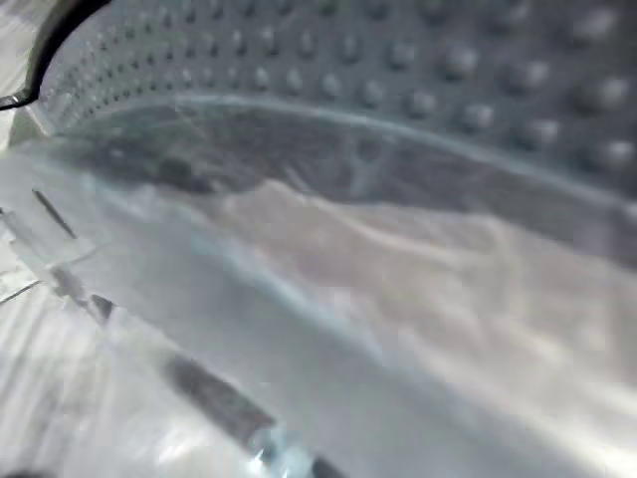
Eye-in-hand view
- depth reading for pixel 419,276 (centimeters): 7.9
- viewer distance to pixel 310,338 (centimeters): 8.3
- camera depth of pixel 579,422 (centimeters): 7.0
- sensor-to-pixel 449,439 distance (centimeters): 7.8
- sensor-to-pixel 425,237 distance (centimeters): 8.1
